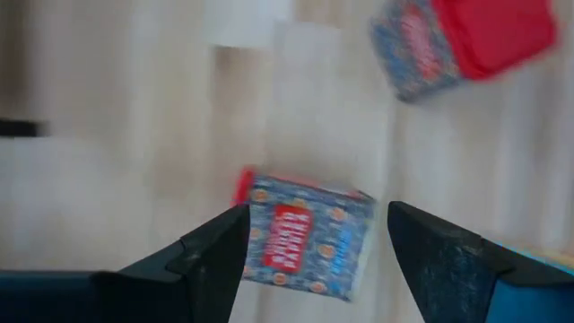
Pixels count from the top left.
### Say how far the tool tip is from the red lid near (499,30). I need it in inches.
5 in

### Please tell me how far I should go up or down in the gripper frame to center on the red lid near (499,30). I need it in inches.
3 in up

